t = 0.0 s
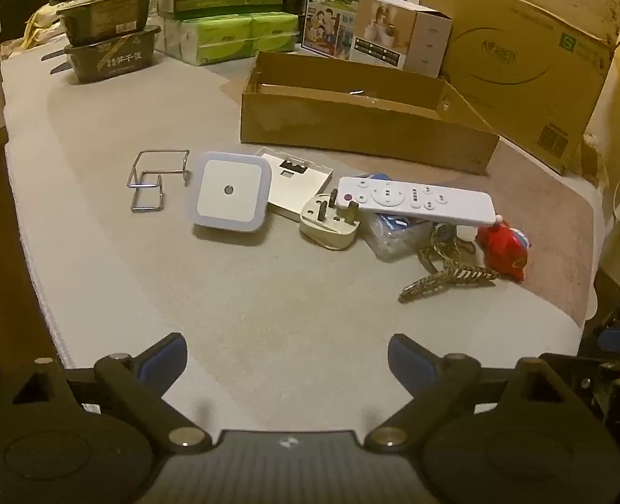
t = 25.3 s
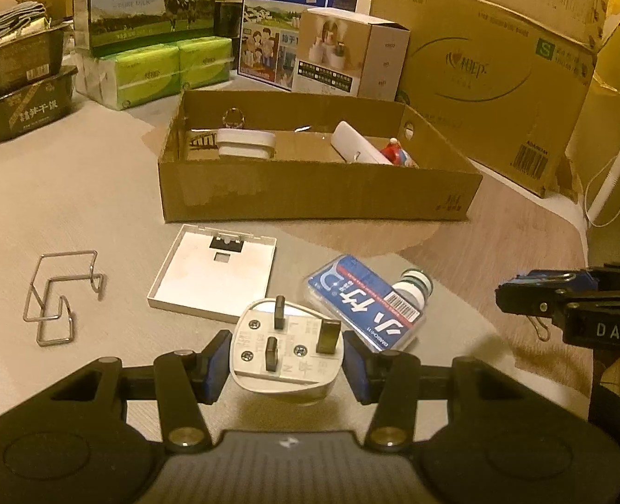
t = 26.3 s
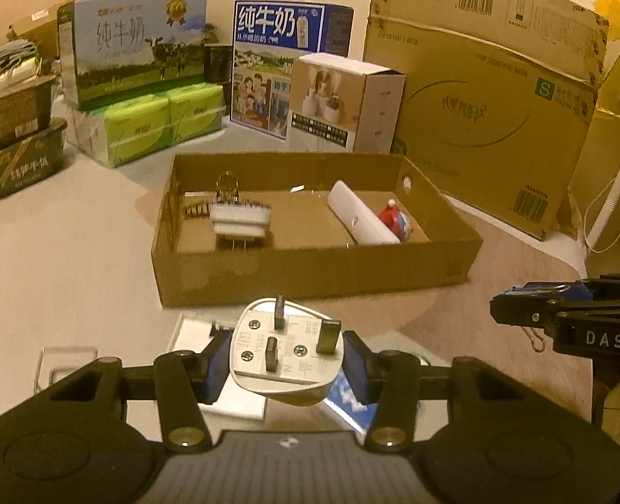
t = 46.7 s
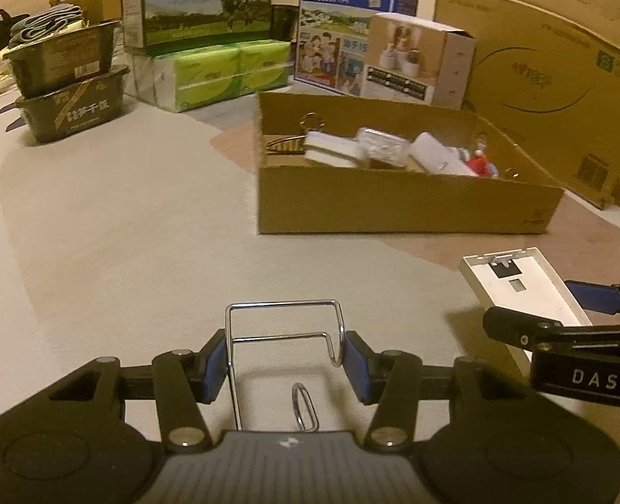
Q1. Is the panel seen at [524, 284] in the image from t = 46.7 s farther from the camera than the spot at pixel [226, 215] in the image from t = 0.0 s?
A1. no

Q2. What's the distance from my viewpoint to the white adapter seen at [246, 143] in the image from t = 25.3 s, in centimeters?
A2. approx. 33.7 cm

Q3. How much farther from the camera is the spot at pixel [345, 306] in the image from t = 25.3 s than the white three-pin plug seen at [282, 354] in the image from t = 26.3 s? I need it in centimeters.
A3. 9.1 cm

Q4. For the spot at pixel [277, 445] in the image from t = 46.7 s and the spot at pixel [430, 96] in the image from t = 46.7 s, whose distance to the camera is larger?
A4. the spot at pixel [430, 96] in the image from t = 46.7 s

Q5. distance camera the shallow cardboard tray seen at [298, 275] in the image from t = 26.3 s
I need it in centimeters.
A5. approx. 30.7 cm

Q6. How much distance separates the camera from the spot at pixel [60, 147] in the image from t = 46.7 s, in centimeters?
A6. approx. 39.6 cm

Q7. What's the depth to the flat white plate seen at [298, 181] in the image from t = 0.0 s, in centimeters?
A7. approx. 35.6 cm

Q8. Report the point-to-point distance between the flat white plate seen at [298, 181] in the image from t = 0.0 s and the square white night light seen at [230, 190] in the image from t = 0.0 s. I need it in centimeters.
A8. approx. 10.0 cm

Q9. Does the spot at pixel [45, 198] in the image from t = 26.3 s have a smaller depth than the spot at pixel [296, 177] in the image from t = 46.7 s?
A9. no

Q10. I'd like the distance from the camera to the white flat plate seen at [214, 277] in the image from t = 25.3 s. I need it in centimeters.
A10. approx. 26.5 cm

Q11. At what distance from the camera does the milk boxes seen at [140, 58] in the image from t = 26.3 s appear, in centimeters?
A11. approx. 48.6 cm

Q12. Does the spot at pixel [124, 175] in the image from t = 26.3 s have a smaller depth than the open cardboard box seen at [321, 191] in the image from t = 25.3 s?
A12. no

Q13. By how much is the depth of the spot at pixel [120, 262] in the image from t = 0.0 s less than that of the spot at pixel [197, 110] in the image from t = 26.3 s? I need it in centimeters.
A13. 33.5 cm

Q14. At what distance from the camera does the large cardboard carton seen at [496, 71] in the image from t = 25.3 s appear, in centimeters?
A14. approx. 43.4 cm

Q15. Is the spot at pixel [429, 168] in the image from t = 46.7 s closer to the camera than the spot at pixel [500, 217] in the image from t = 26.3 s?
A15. yes

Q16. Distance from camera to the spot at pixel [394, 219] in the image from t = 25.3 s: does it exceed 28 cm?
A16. yes

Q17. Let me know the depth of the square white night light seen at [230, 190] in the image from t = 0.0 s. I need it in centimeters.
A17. approx. 27.4 cm

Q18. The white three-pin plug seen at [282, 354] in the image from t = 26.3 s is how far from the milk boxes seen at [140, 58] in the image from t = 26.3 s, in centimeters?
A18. approx. 59.2 cm

